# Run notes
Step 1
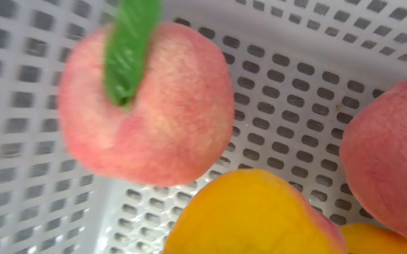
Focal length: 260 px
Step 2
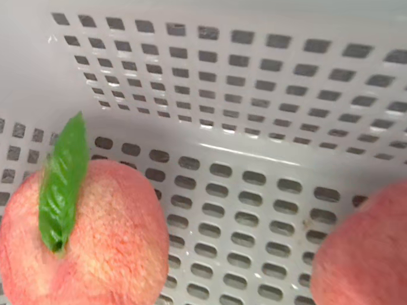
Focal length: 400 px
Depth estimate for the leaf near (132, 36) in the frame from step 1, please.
roughly 0.098 meters
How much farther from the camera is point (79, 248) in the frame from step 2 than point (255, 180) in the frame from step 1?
0.053 meters
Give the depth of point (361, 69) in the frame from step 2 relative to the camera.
roughly 0.135 meters
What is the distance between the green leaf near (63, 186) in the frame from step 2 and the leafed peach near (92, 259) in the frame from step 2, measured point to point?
roughly 0.027 meters
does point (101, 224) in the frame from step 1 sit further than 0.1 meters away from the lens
yes
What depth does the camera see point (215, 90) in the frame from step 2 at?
roughly 0.165 meters
